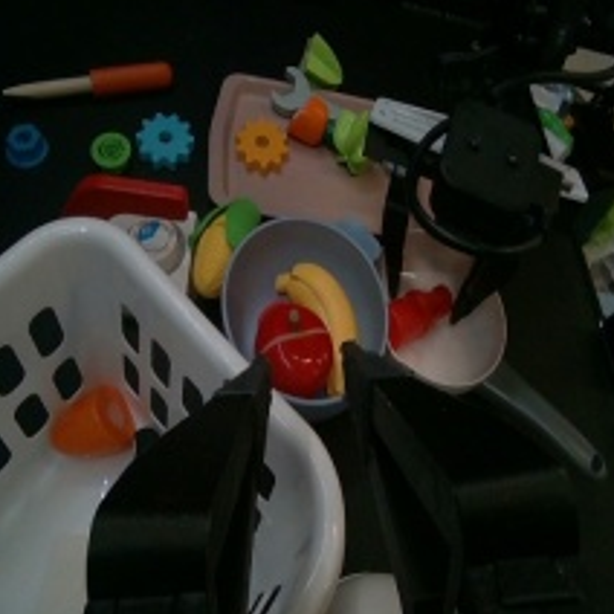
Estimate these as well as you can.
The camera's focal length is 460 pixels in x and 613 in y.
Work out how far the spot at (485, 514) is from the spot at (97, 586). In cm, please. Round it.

roughly 6 centimetres

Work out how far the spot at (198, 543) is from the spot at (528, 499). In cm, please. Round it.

roughly 5 centimetres

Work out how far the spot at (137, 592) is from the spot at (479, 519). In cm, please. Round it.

roughly 5 centimetres

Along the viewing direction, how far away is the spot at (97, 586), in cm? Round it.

7 centimetres.

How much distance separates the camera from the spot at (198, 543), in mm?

70 millimetres or so.

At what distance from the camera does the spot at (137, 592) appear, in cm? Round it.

I'd estimate 7 centimetres.

